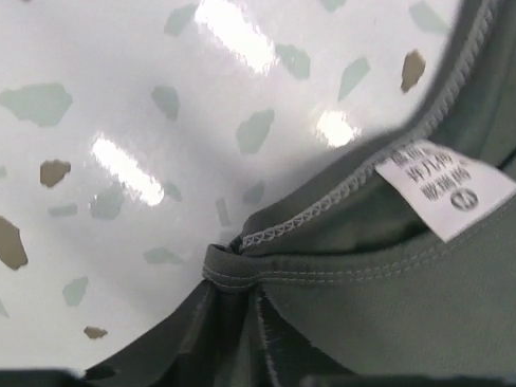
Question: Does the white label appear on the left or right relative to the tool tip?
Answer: Right.

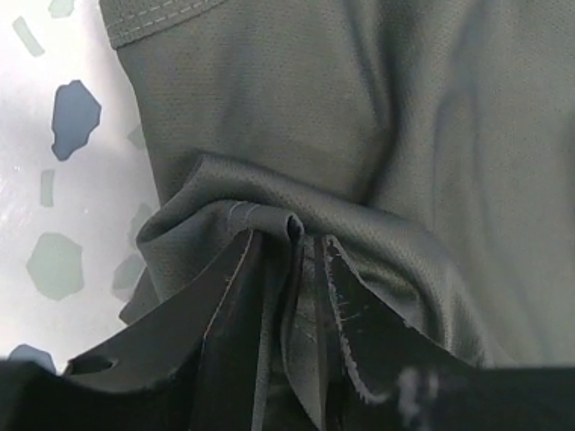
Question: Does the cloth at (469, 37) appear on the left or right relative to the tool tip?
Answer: Right.

